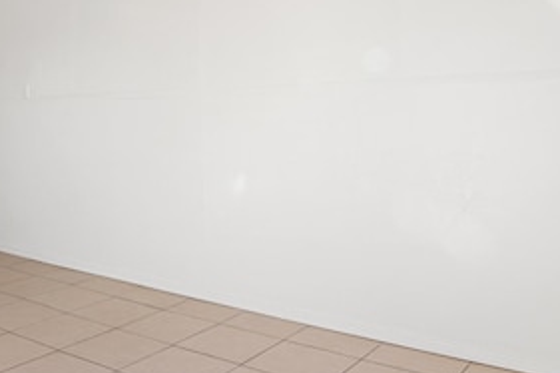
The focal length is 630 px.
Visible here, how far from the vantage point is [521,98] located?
3138 millimetres

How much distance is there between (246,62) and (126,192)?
1.35m

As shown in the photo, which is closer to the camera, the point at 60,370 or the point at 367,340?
the point at 60,370

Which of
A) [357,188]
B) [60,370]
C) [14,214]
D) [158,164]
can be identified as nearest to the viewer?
[60,370]

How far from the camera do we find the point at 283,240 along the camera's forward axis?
383cm

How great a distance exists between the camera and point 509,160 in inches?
126

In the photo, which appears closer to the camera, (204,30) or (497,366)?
(497,366)

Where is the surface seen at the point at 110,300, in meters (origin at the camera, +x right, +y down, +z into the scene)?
(-1.13, 0.75, 4.09)

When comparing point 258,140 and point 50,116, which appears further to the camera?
point 50,116

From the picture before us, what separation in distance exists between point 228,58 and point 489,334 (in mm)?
2043

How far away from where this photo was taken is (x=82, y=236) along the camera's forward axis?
4.71 meters

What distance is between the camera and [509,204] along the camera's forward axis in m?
3.22

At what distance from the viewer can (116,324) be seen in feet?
12.0

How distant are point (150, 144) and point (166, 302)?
1067mm

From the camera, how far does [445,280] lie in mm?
3400

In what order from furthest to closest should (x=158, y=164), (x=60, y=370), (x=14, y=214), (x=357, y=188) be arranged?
(x=14, y=214) → (x=158, y=164) → (x=357, y=188) → (x=60, y=370)

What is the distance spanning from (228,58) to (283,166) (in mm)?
765

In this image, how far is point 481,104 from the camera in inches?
127

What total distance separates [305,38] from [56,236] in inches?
103

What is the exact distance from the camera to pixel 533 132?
3.14 m

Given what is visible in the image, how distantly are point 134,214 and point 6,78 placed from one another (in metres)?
1.83

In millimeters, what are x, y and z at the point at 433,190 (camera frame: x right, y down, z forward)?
(734, 5, 3377)

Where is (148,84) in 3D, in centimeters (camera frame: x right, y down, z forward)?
(-92, -71, 424)
